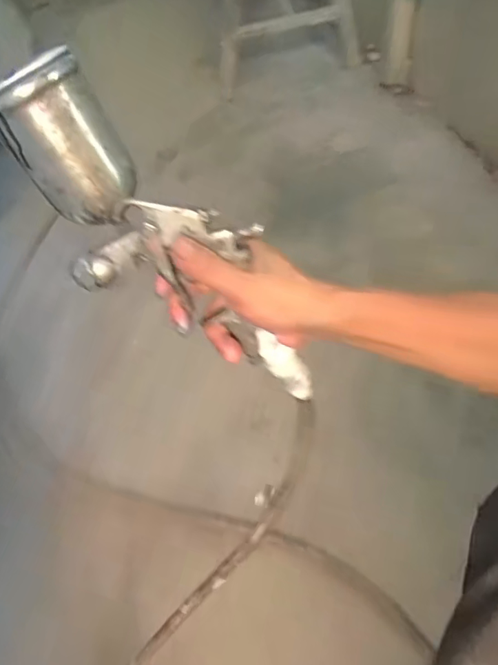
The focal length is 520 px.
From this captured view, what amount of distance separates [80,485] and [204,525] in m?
0.211

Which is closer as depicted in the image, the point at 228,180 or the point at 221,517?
the point at 221,517

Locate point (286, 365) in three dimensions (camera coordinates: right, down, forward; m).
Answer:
(0.032, 0.027, 0.449)

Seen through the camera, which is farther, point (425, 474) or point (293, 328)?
point (425, 474)

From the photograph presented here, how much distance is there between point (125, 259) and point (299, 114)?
1.394 meters

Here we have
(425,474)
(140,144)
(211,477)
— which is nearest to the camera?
(425,474)

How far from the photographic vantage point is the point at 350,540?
762 mm

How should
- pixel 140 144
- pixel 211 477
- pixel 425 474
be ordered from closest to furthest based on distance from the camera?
pixel 425 474, pixel 211 477, pixel 140 144

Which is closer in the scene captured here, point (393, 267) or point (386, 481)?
point (386, 481)

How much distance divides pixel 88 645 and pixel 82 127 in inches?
24.95

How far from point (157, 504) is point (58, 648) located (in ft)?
0.727

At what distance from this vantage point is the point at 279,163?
4.504ft

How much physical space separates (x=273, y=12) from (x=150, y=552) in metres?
1.704

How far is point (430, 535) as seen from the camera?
0.742 meters

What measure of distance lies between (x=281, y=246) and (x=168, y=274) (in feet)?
2.483

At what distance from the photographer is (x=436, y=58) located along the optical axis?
1.257 m

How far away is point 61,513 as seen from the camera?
0.799 meters

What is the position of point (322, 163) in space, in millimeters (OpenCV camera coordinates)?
(196, -453, 1386)

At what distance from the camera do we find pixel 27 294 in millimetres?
1061

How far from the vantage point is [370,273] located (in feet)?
3.630

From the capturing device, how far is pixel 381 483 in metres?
0.780

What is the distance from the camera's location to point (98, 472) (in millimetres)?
868

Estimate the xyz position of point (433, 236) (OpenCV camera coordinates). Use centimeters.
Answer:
(41.8, -21.8, 118.1)
